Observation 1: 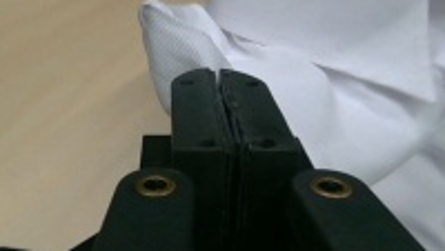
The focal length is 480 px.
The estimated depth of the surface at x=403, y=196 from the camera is 0.274 m.
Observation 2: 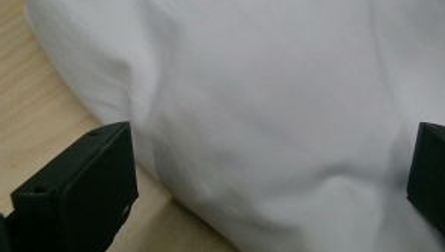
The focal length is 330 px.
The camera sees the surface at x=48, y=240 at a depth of 0.065 m.
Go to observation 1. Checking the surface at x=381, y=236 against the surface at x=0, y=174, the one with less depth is the surface at x=381, y=236.
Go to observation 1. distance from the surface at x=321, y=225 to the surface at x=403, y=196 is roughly 0.224 m
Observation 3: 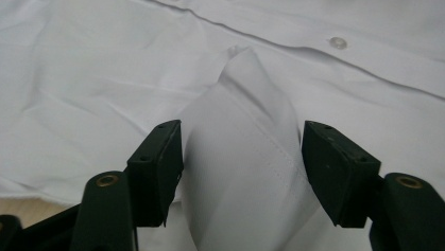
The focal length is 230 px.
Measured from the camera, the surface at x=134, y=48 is 0.174 m away.
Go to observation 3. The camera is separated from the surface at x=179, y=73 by 0.161 m.
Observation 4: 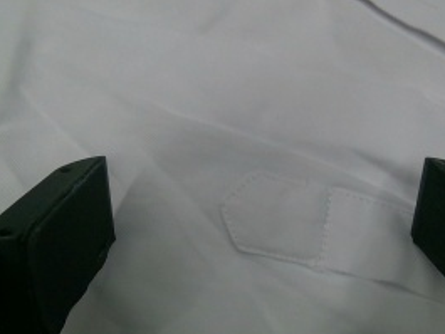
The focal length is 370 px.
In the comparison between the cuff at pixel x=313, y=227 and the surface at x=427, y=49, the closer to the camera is the cuff at pixel x=313, y=227.
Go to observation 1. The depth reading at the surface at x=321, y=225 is 0.067 m.
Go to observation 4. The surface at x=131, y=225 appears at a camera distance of 0.106 m.
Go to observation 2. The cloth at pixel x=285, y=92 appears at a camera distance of 0.099 m.
